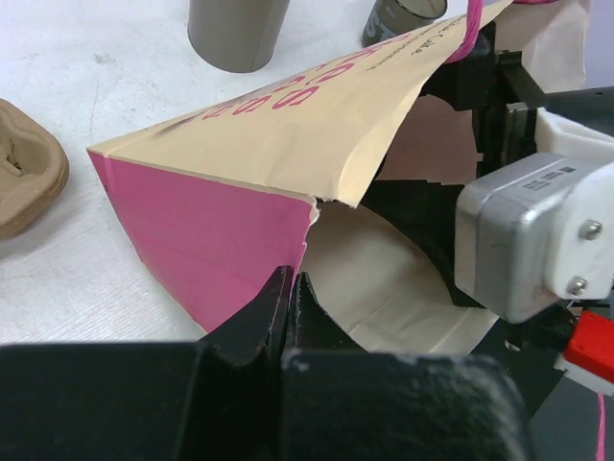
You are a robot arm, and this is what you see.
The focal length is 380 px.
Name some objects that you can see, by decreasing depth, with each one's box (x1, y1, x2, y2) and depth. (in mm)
gray cup: [188, 0, 290, 73], 401 mm
brown clay object: [0, 99, 69, 238], 319 mm

